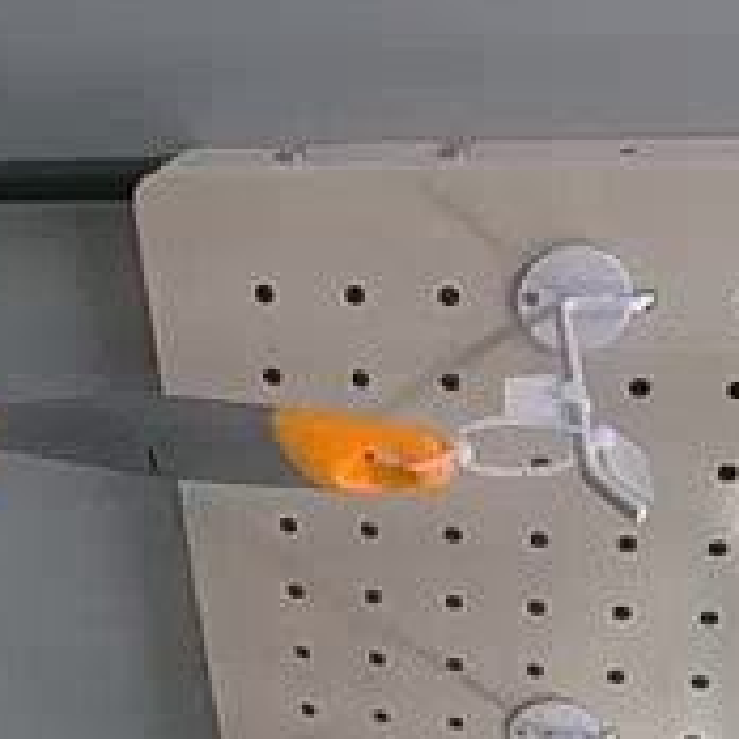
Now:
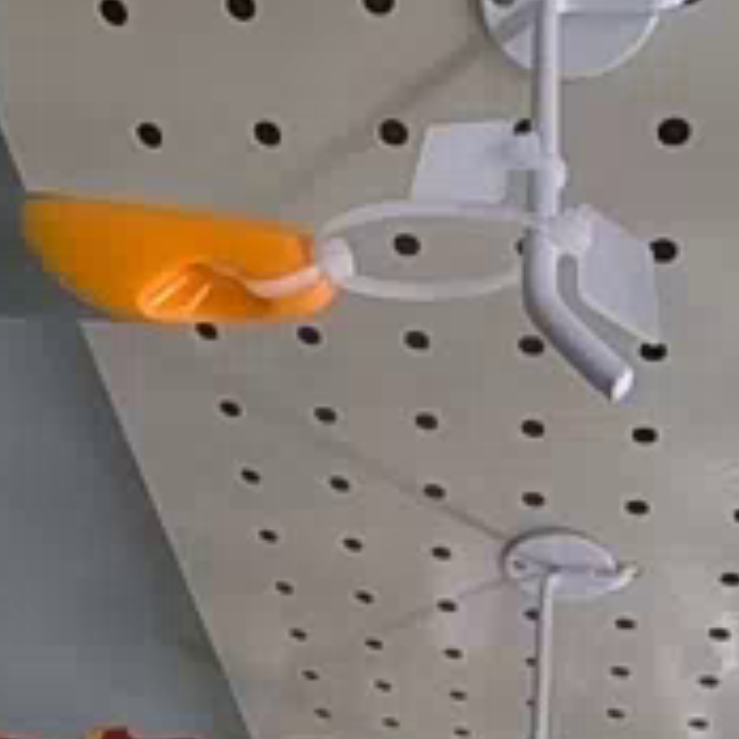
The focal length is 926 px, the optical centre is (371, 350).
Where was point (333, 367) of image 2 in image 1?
[385, 555]
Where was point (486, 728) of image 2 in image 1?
out of view
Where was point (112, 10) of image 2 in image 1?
[263, 293]
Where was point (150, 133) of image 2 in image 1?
[273, 376]
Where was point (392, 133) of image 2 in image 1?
[449, 383]
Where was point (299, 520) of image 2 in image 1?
[338, 692]
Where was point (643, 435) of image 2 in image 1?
[620, 613]
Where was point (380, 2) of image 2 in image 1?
[449, 297]
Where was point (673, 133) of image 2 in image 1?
[638, 389]
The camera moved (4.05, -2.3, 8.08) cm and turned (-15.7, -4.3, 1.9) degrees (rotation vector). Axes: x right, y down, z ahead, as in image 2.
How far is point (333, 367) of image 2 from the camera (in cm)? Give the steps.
Match in image 1: (385, 555)
Lens distortion: small
With the camera's turn undone = (385, 555) rotated by (15.7, 4.3, -1.9) degrees = (457, 296)
Shift in x = 457 - 333 = 124 px
Pixels from centre = 457 - 371 = 86 px
Depth = (focal length * move right - pixels from centre * move ahead) / shift = (926 * 4.05 - 86 * 8.08) / 124 = (3750.3 - 694.88) / 124 = 3055.42 / 124 = 24.6 cm
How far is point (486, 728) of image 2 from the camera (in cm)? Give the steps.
Match in image 1: out of view, so can't triangulate
Estimated depth: about 35.8 cm
